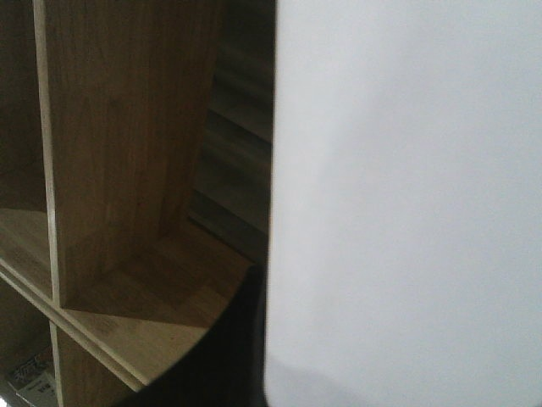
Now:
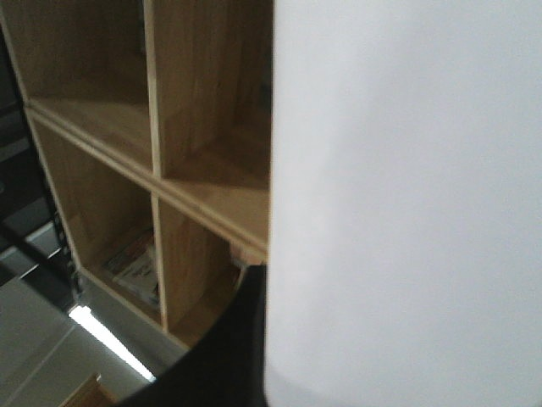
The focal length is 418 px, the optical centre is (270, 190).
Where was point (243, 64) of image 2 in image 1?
[169, 184]
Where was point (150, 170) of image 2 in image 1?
[50, 296]
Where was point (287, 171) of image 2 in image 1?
moved
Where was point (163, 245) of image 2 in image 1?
[63, 374]
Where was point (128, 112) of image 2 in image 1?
[41, 222]
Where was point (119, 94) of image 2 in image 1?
[37, 200]
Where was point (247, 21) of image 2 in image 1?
[174, 146]
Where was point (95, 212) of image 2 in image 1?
[5, 315]
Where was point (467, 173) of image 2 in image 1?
moved
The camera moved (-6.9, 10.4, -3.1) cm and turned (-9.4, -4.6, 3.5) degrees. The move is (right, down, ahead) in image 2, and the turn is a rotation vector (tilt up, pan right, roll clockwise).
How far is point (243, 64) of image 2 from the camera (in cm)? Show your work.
In image 1: (169, 184)
Lens distortion: small
With the camera's turn undone = (169, 184) rotated by (9.4, 4.6, -3.5) degrees = (200, 120)
Disparity in y = 120 − 64 = 56 px
Pixels from centre = 120 − 190 = -70 px
Depth = (focal length × move down − pixels from centre × move ahead) / disparity = (418 × 10.4 − (-70) × (-3.1)) / 56 = (4347.2 − 217) / 56 = 4130.2 / 56 = 73.8 cm
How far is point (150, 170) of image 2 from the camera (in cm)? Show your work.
In image 1: (50, 296)
Lens distortion: small
With the camera's turn undone = (50, 296) rotated by (9.4, 4.6, -3.5) degrees = (101, 234)
Disparity in y = 234 − 170 = 64 px
Pixels from centre = 234 − 190 = 44 px
Depth = (focal length × move down − pixels from centre × move ahead) / disparity = (418 × 10.4 − 44 × (-3.1)) / 64 = (4347.2 − (-136.4)) / 64 = 4483.6 / 64 = 70.1 cm
